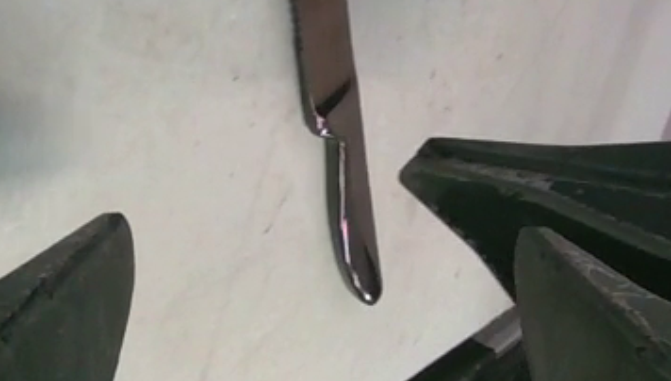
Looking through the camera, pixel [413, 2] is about twenty-six centimetres away.
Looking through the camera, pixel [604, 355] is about ten centimetres away.
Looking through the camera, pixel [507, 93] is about thirty-six centimetres away.
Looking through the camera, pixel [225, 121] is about twenty centimetres away.
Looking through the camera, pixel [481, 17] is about thirty centimetres away.
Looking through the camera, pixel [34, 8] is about fourteen centimetres away.
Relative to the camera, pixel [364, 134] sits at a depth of twenty-six centimetres.
